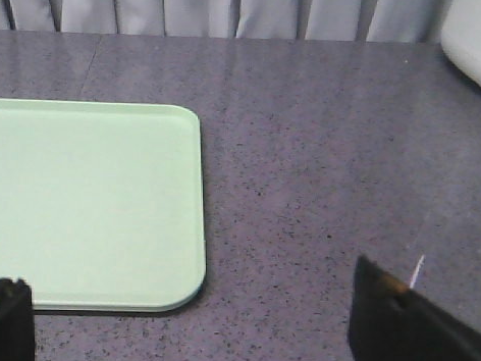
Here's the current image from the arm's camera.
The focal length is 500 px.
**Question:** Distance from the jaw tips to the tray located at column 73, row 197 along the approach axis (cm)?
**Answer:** 28.6 centimeters

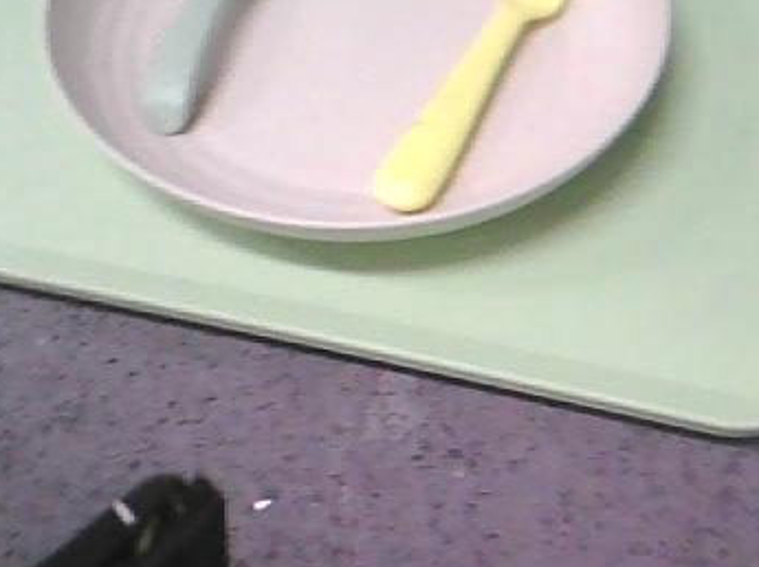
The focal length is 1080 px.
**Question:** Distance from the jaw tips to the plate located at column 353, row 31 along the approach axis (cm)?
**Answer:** 32.7 centimeters

